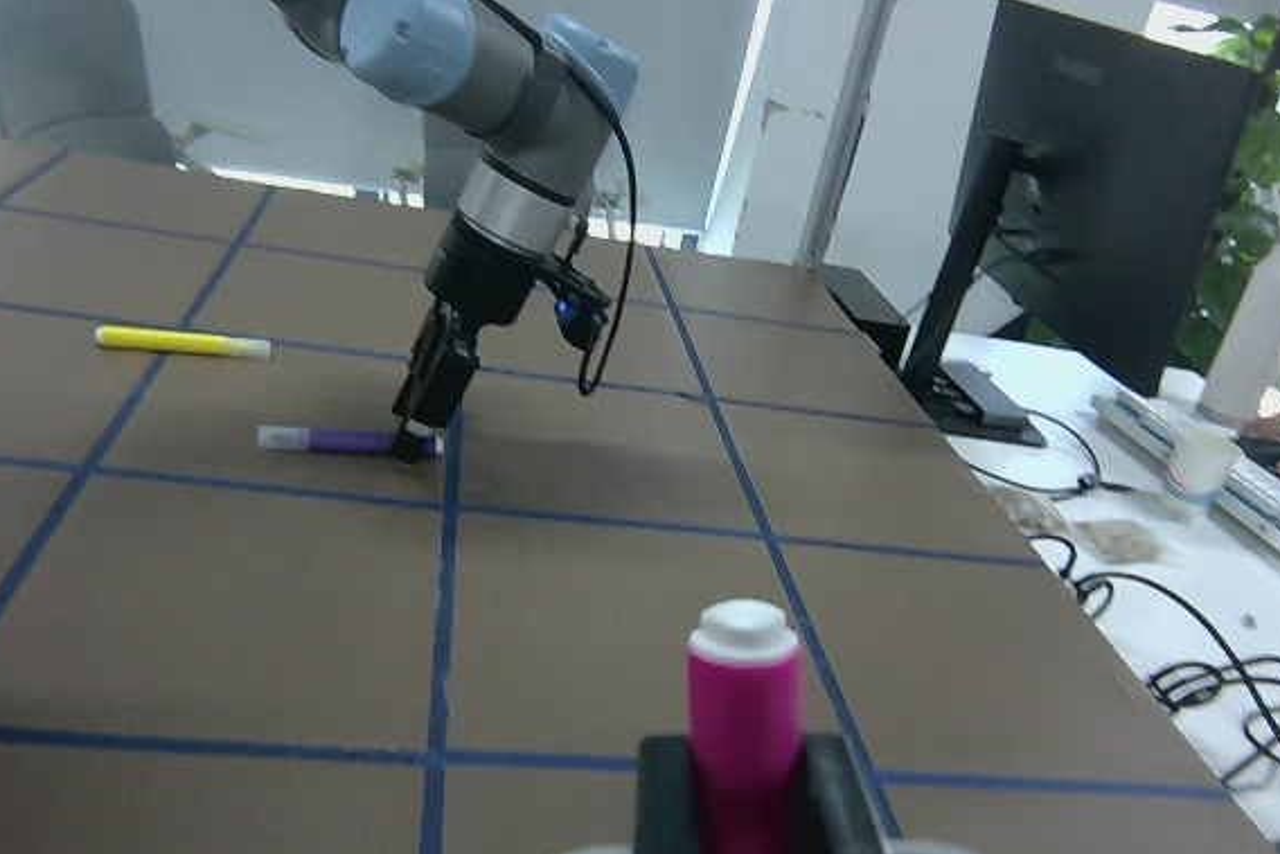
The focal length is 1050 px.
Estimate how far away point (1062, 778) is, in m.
0.62
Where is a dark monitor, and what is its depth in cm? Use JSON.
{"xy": [1105, 134], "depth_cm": 110.0}
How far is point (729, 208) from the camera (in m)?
2.31
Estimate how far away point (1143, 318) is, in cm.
103.2
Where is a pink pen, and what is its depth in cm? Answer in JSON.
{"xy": [744, 659], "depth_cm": 14.0}
